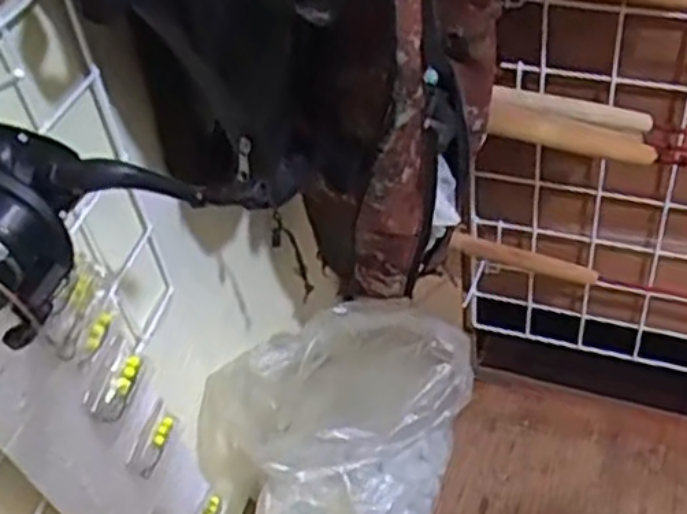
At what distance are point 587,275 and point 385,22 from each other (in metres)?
0.391

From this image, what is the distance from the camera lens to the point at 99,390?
506 millimetres

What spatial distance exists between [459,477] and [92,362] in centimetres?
43.8

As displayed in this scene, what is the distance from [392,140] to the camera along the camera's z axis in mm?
562

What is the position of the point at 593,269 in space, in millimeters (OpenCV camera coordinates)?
(246, 13, 823)

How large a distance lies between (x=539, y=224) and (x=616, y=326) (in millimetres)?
148

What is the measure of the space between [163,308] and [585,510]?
1.412 feet

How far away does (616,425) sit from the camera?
81.7cm

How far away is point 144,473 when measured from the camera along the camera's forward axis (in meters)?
0.573

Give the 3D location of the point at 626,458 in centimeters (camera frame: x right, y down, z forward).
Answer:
(27.3, 19.4, 78.8)

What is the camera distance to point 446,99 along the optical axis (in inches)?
24.65

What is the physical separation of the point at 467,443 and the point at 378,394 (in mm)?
122

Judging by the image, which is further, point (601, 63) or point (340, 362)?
point (340, 362)

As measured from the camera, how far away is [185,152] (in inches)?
23.40

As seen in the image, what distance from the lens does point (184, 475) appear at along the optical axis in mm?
643

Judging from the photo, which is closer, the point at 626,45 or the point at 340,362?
the point at 626,45

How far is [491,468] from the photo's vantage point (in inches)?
32.26

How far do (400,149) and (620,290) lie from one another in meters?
0.352

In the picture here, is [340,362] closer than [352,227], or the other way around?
[352,227]

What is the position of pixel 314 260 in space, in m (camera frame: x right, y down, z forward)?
(-0.026, 0.005, 0.812)

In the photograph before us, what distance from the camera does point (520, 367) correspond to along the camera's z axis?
979mm
